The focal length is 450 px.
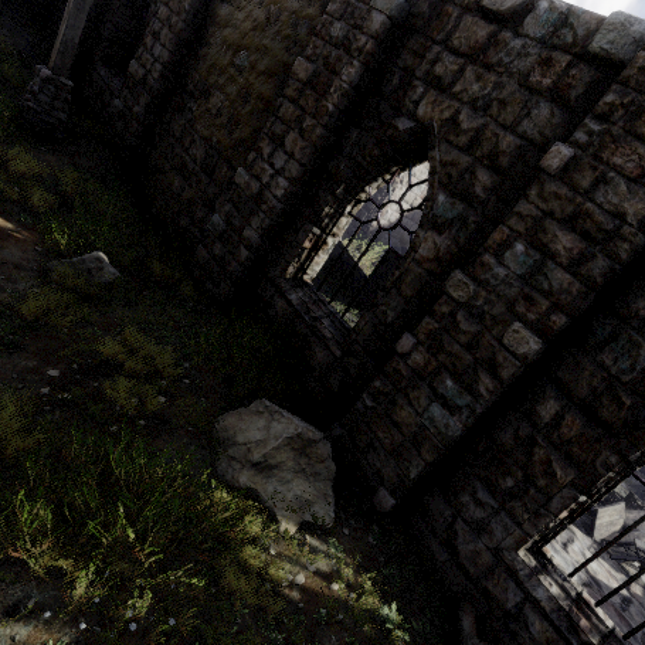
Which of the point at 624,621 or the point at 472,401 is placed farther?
the point at 624,621

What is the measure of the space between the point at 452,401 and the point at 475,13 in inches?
197

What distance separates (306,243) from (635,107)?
15.5ft

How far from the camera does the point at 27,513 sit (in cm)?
339

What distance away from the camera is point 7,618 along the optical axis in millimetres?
3073

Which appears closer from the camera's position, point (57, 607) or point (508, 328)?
point (57, 607)

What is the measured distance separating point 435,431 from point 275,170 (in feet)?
16.4

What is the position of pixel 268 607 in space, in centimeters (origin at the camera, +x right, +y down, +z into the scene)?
(-47, 255, 391)

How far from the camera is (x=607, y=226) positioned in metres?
4.41

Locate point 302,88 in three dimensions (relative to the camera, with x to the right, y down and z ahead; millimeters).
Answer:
(-284, -3684, 7550)

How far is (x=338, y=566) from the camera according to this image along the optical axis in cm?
475

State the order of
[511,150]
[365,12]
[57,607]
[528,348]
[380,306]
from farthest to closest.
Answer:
[365,12]
[380,306]
[511,150]
[528,348]
[57,607]

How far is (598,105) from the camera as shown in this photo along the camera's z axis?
461 centimetres

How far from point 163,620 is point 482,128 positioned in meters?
6.20

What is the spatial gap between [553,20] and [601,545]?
31.7 feet

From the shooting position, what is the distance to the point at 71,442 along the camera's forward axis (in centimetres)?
439

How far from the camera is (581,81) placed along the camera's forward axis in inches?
199

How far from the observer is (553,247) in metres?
4.71

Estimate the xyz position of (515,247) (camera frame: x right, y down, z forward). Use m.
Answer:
(2.15, -0.82, 4.97)

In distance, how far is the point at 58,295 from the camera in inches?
262

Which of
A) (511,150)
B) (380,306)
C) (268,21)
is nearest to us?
(511,150)

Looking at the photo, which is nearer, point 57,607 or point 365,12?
point 57,607

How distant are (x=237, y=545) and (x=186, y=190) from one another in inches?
309
